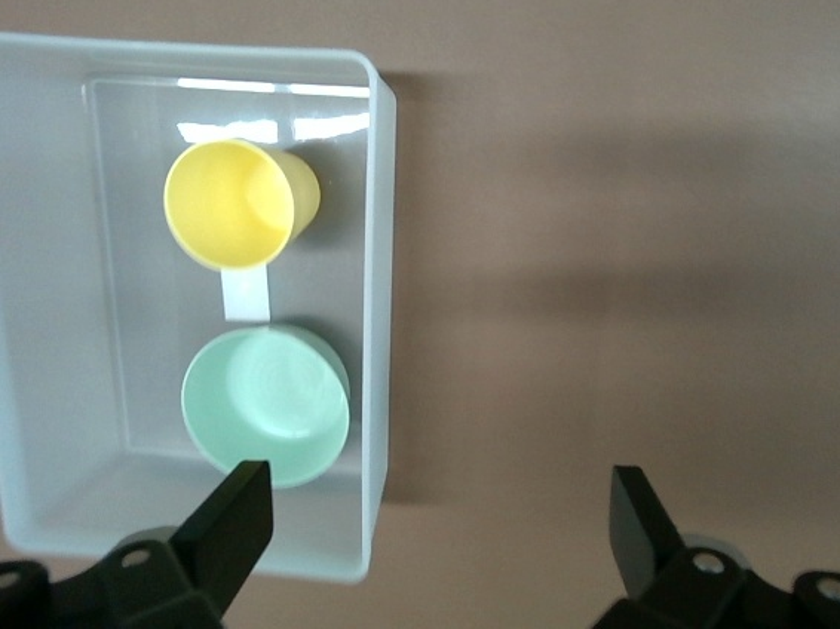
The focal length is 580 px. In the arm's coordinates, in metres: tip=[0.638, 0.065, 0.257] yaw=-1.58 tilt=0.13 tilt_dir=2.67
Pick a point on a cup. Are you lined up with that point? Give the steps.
Cup: at (264, 390)
Where the gripper would land: (485, 293)
Error right in the picture ~ -0.173 m
Error up in the picture ~ -0.077 m
Picture right, in the arm's axes = (cos(yaw), sin(yaw)) = (cos(-1.58), sin(-1.58)) = (-0.009, -1.000)
Picture up, in the arm's axes = (-sin(yaw), cos(yaw)) = (1.000, -0.009)
Move = error right * picture right + error up * picture up = -0.173 * (-0.009, -1.000) + (-0.077) * (1.000, -0.009) = (-0.075, 0.174) m
New position = tip + move = (0.638, 0.065) + (-0.075, 0.174) = (0.563, 0.239) m
Length of the move = sqrt((-0.075)**2 + 0.174**2) = 0.189 m
Lined up (within 0.02 m)? 0.189 >= 0.02, so no
